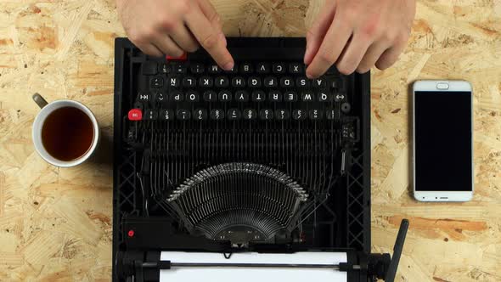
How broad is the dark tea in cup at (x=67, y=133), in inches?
about 2.6 inches

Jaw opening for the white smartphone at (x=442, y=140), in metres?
about 0.077 metres

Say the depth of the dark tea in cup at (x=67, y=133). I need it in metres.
about 0.965 metres

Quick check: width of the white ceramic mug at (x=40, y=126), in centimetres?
about 8.0 centimetres

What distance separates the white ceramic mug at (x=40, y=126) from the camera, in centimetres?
about 93.8 centimetres

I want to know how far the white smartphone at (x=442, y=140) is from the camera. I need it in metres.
about 1.002 metres

